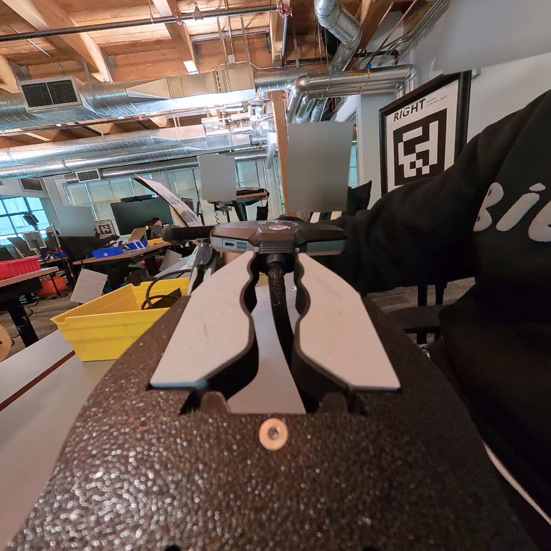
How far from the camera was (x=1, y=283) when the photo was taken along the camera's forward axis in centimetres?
146.0

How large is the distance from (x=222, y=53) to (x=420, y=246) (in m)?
4.582

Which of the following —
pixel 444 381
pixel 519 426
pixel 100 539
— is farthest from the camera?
pixel 519 426

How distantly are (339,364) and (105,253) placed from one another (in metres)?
3.786

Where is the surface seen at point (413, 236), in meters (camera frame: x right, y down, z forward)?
(0.210, -0.060, 0.354)

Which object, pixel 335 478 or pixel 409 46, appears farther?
pixel 409 46

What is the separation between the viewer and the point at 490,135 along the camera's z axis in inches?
11.57

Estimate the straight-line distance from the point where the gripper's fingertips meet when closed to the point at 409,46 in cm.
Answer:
473.5

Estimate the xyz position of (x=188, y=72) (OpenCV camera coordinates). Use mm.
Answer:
(-1315, -3070, 3491)

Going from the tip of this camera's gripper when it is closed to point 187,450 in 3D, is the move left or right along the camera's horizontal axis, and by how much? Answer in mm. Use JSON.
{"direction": "left", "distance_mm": 17}

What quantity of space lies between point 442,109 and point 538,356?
57.3 centimetres

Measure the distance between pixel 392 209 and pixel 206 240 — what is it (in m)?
0.350

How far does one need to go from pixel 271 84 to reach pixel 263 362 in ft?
12.939

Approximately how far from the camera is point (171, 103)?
3.173 metres

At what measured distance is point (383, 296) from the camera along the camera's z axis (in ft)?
7.759

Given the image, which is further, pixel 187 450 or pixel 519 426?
pixel 519 426

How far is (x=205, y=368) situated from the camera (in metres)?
0.066

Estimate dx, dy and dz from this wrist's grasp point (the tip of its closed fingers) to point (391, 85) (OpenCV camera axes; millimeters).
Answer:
(1627, -2652, 3105)

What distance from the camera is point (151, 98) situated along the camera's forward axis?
3059mm

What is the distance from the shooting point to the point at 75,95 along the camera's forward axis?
287.8 cm

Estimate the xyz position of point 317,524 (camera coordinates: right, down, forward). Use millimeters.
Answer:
(7, 41, 38)

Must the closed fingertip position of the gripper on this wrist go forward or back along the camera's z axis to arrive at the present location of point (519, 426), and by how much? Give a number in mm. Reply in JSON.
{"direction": "forward", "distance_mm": 69}

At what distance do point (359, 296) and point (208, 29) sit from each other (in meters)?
4.592

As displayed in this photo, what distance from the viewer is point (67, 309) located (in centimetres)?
339.6

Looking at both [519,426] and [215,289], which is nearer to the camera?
[215,289]

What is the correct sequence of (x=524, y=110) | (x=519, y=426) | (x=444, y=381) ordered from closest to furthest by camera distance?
(x=444, y=381) < (x=519, y=426) < (x=524, y=110)

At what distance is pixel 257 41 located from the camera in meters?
3.387
